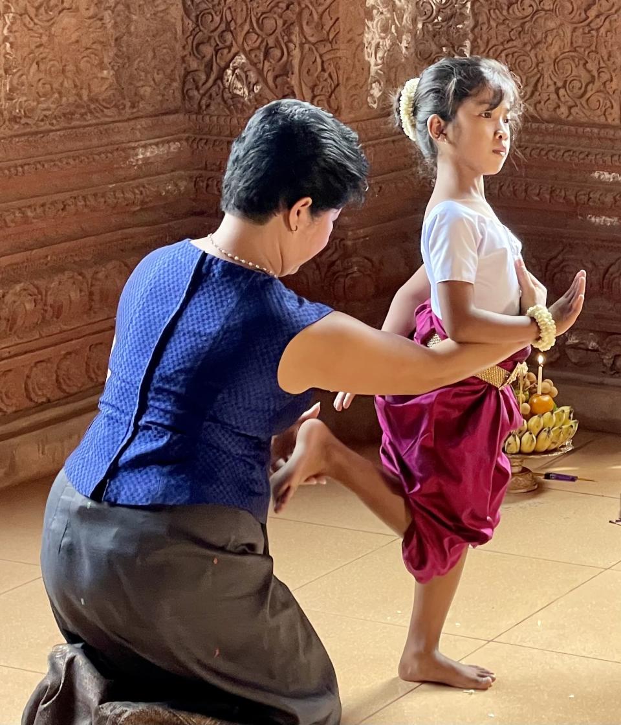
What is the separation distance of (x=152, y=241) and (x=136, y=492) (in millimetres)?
3008

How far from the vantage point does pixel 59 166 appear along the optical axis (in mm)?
5211

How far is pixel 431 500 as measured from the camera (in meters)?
3.28

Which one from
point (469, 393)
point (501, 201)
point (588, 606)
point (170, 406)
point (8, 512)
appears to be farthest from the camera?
point (501, 201)

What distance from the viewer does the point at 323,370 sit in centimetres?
279

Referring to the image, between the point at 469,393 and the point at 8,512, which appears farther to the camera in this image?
the point at 8,512

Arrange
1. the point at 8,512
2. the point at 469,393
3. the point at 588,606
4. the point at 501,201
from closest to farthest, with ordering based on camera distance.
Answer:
the point at 469,393 < the point at 588,606 < the point at 8,512 < the point at 501,201

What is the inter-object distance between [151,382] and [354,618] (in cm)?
134

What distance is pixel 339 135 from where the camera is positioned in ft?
9.29

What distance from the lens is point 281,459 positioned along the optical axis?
10.3 ft

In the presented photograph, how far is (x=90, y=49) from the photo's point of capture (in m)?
5.33

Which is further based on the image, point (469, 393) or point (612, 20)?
point (612, 20)

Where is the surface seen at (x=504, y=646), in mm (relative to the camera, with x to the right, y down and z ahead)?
(524, 765, 3637)

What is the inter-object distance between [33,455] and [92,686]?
96.3 inches

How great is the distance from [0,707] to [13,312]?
208 centimetres

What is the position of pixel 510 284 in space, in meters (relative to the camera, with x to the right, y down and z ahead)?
(0.47, -0.18, 3.20)

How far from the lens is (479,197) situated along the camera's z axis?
329 centimetres

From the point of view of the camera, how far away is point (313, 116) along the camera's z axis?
2816 mm

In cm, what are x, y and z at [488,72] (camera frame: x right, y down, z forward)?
(43, -70, 326)

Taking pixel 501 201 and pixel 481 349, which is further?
pixel 501 201

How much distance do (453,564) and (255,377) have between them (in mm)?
871

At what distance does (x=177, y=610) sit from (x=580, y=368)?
11.3ft

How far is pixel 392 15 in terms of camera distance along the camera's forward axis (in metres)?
5.67
